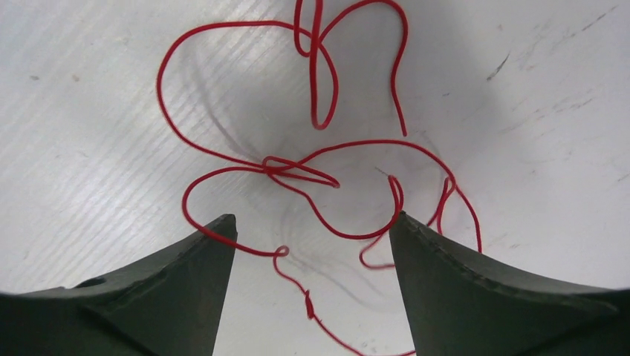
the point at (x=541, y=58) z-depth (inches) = 6
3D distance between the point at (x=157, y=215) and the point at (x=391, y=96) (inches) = 5
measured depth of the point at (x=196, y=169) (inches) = 6
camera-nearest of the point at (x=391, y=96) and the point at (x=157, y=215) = point at (x=391, y=96)
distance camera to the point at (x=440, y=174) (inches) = 6
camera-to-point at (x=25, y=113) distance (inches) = 6
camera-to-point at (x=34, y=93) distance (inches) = 5
